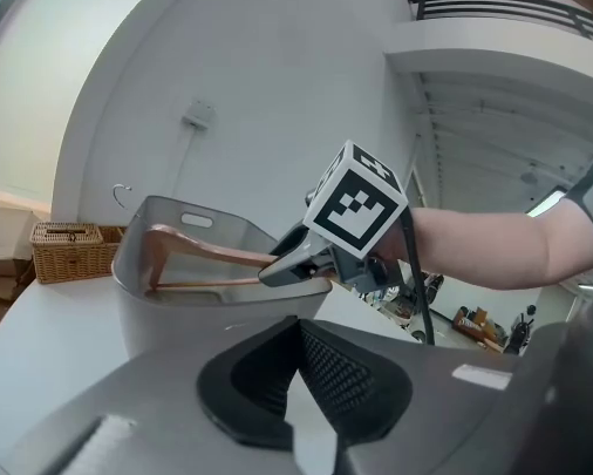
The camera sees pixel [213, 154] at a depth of 0.555 m.
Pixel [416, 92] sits 1.142 m from the camera.
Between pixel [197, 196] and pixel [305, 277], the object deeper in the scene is pixel [197, 196].
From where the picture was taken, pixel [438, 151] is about 2.112 m away.
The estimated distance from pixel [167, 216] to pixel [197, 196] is 0.233 m.
